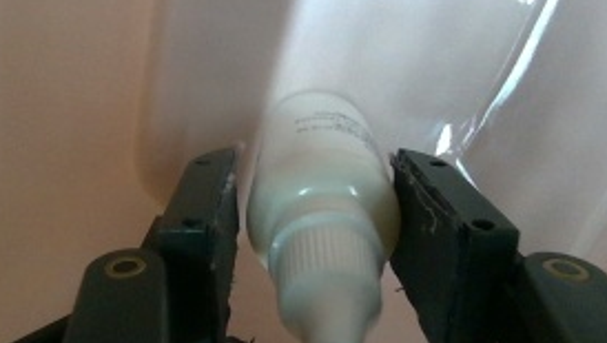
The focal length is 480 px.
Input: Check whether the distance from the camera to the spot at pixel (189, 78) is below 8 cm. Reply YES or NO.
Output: NO
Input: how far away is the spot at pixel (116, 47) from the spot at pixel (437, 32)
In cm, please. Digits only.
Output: 8.6
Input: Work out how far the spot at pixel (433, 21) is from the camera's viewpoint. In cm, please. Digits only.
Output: 12.8
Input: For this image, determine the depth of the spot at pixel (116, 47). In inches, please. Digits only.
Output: 5.0
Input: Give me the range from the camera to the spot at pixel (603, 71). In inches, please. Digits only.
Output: 5.3
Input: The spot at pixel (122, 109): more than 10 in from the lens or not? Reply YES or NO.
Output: NO
